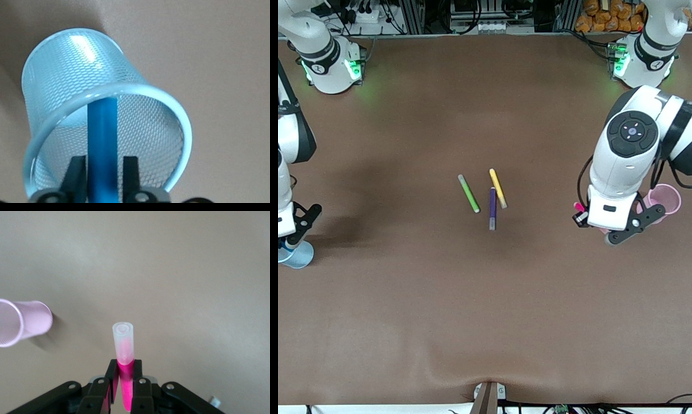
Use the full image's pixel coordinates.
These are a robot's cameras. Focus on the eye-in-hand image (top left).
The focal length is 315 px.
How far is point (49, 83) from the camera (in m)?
0.164
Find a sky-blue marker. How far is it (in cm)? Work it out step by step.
Pixel: (103, 136)
Endpoints: (87, 175), (116, 175)
Apparent size = 116 - 87 = 29 px
True size ≈ 1.4 cm
Depth = focal length · true size / apparent size = 315 · 1.4 / 29 = 15.2 cm
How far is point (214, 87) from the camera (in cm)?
29.4
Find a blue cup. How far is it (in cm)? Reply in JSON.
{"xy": [62, 70], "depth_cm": 16.7}
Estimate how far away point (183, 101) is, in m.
0.287
